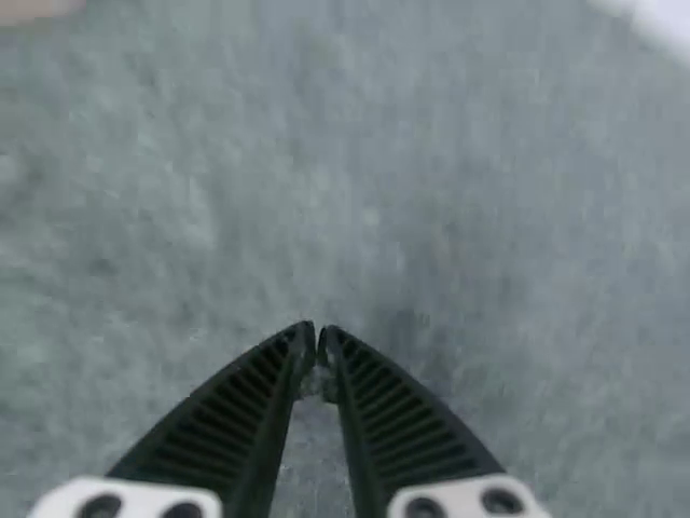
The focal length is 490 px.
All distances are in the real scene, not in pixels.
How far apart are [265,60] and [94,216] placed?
0.12 metres

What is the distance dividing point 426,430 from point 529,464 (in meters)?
0.19

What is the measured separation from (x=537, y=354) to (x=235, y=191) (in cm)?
18.4

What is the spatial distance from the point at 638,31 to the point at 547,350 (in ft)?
0.88

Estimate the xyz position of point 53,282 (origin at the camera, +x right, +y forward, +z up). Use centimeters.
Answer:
(-11.8, 20.3, -1.2)

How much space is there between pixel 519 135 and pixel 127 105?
0.22 metres

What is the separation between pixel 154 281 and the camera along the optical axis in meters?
0.22

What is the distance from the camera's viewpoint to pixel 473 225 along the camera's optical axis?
27.8cm

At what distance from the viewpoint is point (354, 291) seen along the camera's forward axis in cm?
24.4

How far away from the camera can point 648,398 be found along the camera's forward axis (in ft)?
0.95

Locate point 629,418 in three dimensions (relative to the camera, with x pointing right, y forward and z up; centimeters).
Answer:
(16.6, 28.1, -9.4)

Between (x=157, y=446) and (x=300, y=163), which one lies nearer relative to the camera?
(x=157, y=446)

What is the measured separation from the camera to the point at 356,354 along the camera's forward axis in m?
0.12

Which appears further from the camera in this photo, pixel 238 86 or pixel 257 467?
pixel 238 86

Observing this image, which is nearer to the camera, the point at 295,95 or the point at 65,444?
the point at 65,444

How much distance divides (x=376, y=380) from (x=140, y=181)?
162mm

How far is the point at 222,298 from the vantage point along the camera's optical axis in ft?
0.73

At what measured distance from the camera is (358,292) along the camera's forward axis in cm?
24.5

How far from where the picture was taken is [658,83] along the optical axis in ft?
1.20

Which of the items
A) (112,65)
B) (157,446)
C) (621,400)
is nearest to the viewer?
(157,446)

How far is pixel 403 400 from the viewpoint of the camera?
0.10m

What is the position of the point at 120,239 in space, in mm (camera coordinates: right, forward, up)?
(-96, 215, 7)

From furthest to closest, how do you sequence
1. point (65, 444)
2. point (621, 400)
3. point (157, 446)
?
point (621, 400)
point (65, 444)
point (157, 446)
